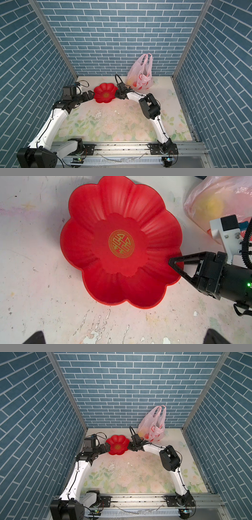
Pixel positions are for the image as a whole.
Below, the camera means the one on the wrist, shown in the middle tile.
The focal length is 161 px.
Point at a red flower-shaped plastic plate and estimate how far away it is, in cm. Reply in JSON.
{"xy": [99, 198], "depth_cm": 33.0}
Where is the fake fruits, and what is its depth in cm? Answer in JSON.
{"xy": [211, 205], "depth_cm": 43.0}
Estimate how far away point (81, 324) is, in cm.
28.3
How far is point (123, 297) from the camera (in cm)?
28.0
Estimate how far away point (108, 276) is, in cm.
31.9
